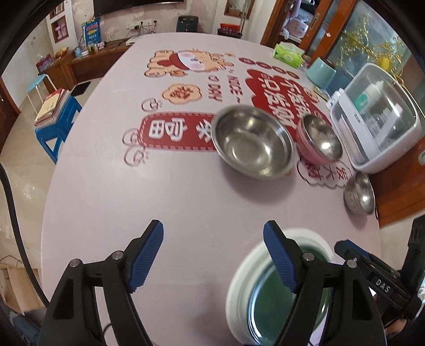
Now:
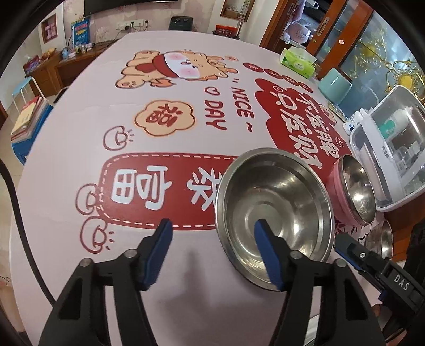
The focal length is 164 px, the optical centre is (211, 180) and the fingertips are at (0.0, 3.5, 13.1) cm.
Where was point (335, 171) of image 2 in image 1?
[299, 124]
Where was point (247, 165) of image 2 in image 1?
[230, 115]
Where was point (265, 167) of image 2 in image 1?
[244, 118]
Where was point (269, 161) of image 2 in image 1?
[245, 113]
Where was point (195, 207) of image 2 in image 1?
[201, 140]
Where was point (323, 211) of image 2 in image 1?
[287, 145]
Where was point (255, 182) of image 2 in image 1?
[238, 127]
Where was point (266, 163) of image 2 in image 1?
[243, 115]
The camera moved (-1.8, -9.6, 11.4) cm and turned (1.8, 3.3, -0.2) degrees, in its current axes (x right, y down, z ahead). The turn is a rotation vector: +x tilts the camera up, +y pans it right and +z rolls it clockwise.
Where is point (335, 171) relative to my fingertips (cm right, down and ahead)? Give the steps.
Match in image 1: (299, 124)
Lens distortion: too large to triangulate
Estimated depth ≈ 19.1 cm
Right of the camera ≈ 18.3 cm
Down from the camera ≈ -1.4 cm
Offset = (right, down, depth) − fingertips = (18.3, -1.4, 19.1) − (0.0, 3.5, 13.1) = (18.3, -4.9, 6.0) cm
Between the fingers? no
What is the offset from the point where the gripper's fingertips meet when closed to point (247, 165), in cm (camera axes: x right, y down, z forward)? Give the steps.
Match in image 1: (230, 115)
Lens distortion: too large to triangulate
Estimated depth ≈ 16.6 cm
Right of the camera = (x − centre x) × depth ÷ focal length = (247 − 211) × 16.6 ÷ 164 = 3.6 cm
Down from the camera = (y − centre y) × depth ÷ focal length = (165 − 180) × 16.6 ÷ 164 = -1.5 cm
Offset = (right, down, depth) − fingertips = (3.6, -1.5, 16.6) − (0.0, 3.5, 13.1) = (3.6, -5.0, 3.5) cm
Between the fingers? no
